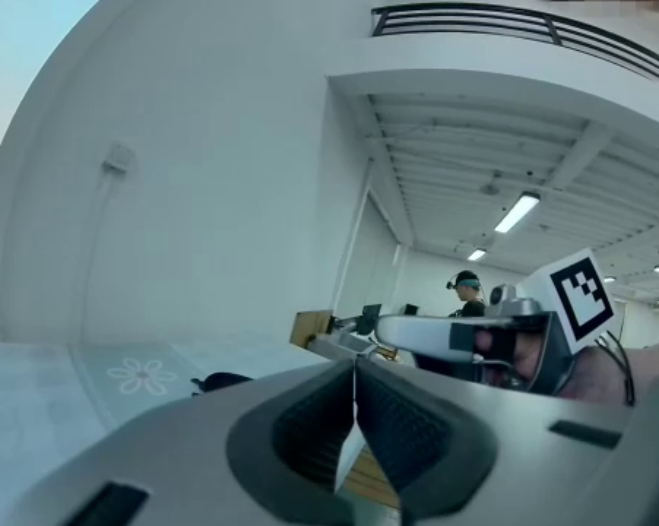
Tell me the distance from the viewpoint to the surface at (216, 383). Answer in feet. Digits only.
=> 1.5
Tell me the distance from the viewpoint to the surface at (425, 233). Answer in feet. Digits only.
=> 13.2
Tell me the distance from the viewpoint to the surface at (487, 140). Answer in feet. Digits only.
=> 4.9
